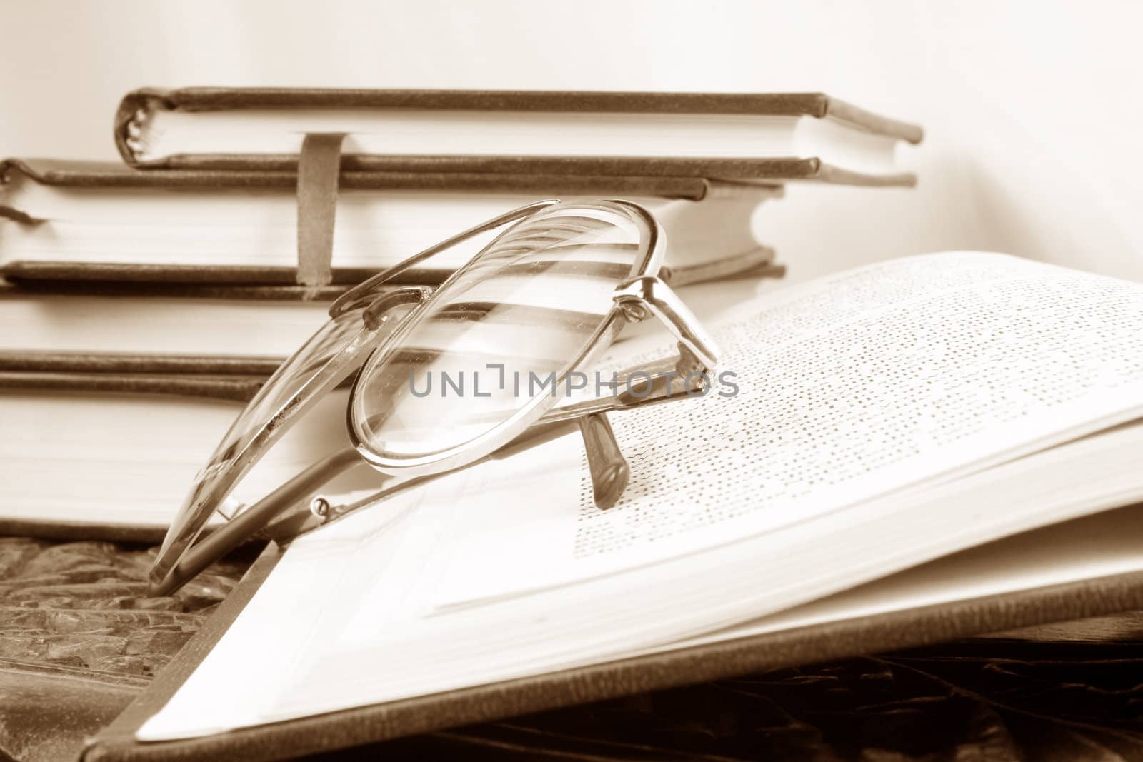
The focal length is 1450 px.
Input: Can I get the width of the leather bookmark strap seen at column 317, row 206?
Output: 0.9 centimetres
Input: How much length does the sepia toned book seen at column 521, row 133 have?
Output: 19.6 centimetres
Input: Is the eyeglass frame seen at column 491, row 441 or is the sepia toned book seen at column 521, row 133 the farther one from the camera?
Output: the sepia toned book
